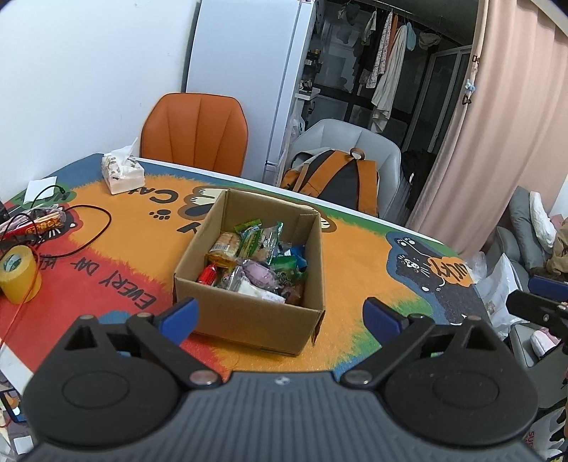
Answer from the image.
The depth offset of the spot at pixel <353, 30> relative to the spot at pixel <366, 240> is 77.1 inches.
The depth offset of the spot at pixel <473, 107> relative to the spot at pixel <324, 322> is 32.8 inches.
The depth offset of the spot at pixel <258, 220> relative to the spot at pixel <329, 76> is -93.6 inches.
